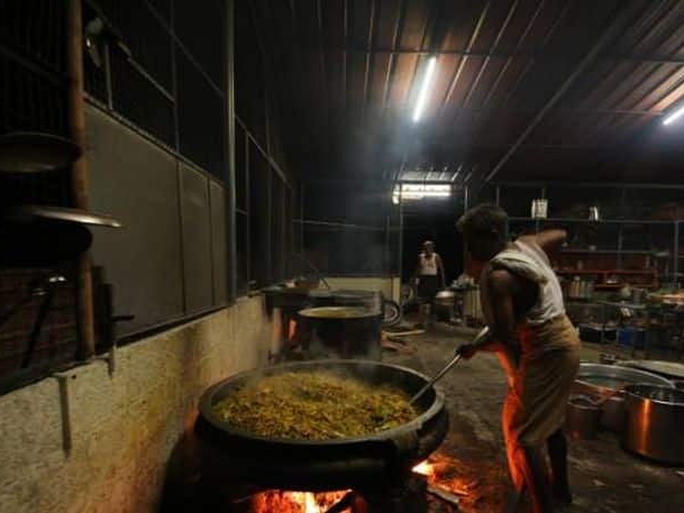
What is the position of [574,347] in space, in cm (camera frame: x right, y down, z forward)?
(152, 59, 232)

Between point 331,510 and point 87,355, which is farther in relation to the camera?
point 331,510

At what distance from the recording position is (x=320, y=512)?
2.12 metres

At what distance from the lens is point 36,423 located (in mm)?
1163

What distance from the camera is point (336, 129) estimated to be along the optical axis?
8017 millimetres

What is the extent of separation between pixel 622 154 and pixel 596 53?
5.00 meters

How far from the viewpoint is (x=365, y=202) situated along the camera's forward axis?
10.8 m

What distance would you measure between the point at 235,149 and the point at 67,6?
2.59 m

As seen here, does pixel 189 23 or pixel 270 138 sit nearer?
pixel 189 23

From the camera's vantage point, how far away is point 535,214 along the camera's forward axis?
9.60m

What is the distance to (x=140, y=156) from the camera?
205 cm

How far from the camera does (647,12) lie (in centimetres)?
444

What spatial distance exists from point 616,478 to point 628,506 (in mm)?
359

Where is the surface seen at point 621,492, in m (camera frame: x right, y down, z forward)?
(2.15, 1.81, 2.72)

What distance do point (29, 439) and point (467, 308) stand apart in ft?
32.5

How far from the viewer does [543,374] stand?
230 centimetres

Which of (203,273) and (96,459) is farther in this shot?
(203,273)

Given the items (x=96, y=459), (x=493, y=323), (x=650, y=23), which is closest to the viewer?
(x=96, y=459)

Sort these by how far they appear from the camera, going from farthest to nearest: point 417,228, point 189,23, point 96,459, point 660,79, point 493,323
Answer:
1. point 417,228
2. point 660,79
3. point 189,23
4. point 493,323
5. point 96,459

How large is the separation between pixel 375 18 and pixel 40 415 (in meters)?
5.19

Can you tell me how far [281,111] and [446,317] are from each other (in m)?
6.40

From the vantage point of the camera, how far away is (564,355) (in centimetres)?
228

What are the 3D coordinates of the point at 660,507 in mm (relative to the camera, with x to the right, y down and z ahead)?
(2303, 1814, 2557)
